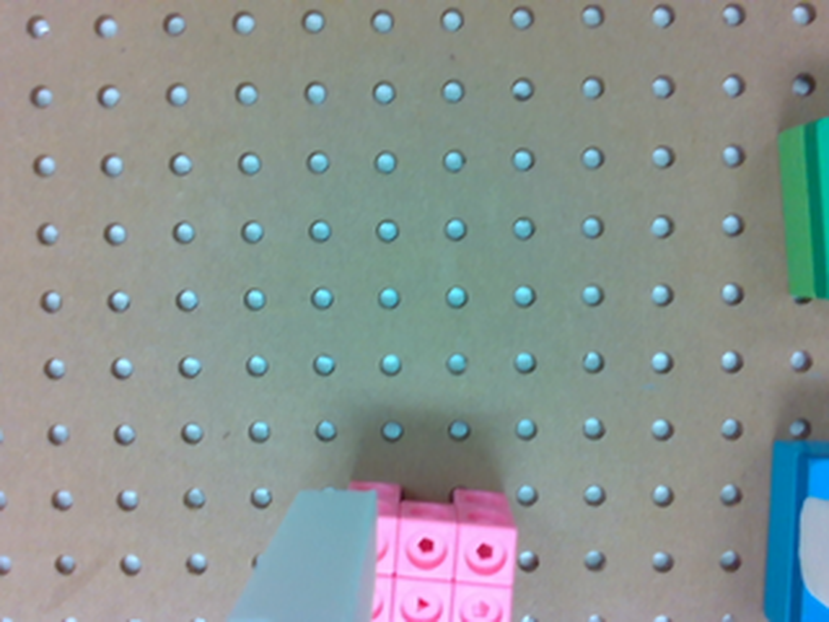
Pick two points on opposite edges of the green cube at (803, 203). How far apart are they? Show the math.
True span ≈ 5.9 cm
Endpoints: (803, 125), (803, 299)
Span in pixels = 299 − 125 = 174 px
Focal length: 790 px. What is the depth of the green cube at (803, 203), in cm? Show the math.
Depth = focal length × true span ÷ span in pixels = 790 × 5.9 ÷ 174 = 26.8 cm
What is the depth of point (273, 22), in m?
0.28
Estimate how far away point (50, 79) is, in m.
0.29
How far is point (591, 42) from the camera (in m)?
0.28
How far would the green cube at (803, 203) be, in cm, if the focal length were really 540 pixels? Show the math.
Depth = focal length × true span ÷ span in pixels = 540 × 5.9 ÷ 174 = 18.3 cm
